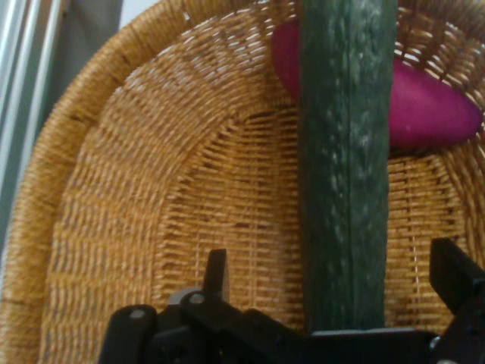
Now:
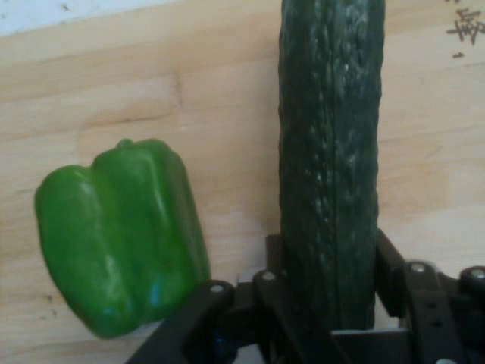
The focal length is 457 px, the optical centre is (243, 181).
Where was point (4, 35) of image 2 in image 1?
out of view
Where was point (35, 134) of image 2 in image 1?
out of view
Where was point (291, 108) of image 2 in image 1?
moved
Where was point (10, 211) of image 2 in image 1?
out of view
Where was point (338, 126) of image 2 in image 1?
moved
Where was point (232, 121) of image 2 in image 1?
out of view
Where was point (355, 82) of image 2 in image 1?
moved
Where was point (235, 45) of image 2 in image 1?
out of view
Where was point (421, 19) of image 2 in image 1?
out of view
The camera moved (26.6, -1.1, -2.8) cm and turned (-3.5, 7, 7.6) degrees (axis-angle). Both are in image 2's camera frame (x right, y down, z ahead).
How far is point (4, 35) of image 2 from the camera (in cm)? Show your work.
Same point in image 1: out of view, so can't triangulate
Depth ~ 28.3 cm
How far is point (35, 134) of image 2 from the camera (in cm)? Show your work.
Same point in image 1: out of view, so can't triangulate
Depth ~ 26.8 cm
